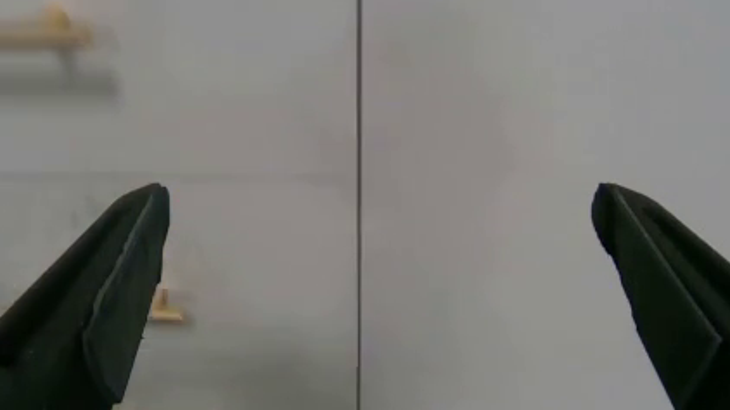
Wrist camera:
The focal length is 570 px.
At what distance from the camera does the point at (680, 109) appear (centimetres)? about 34.2 cm
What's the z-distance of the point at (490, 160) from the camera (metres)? about 0.366 m
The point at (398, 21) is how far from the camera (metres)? about 0.295 m
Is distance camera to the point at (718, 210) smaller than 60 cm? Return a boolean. true
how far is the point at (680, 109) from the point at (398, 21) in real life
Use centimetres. about 18.0 cm
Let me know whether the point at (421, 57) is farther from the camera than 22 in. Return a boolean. false
